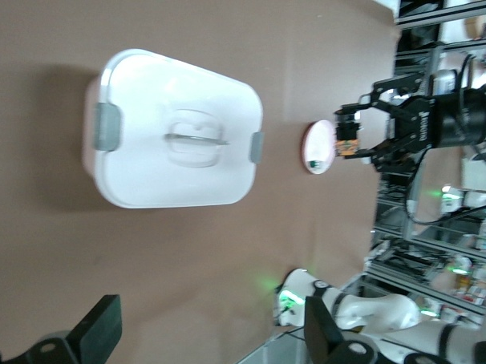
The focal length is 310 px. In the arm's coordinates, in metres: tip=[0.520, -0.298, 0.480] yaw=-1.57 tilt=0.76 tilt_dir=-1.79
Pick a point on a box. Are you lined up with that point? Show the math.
Box: pixel (150, 168)
Spot straight below the gripper: (24, 186)
Error right in the picture: about 0.147 m
Error up in the picture: about 0.027 m
Picture right, in the arm's axes = (cos(yaw), sin(yaw)) = (cos(-1.57), sin(-1.57)) = (0.001, -1.000)
Picture up, in the arm's axes = (-sin(yaw), cos(yaw)) = (1.000, 0.001)
Move = error right * picture right + error up * picture up = 0.147 * (0.001, -1.000) + 0.027 * (1.000, 0.001) = (0.027, -0.147) m
Goal = tip + move = (0.520, -0.298) + (0.027, -0.147) = (0.547, -0.445) m
Distance to move = sqrt(0.027^2 + (-0.147)^2) = 0.149 m
Lined up (within 0.02 m)? 0.149 >= 0.02, so no
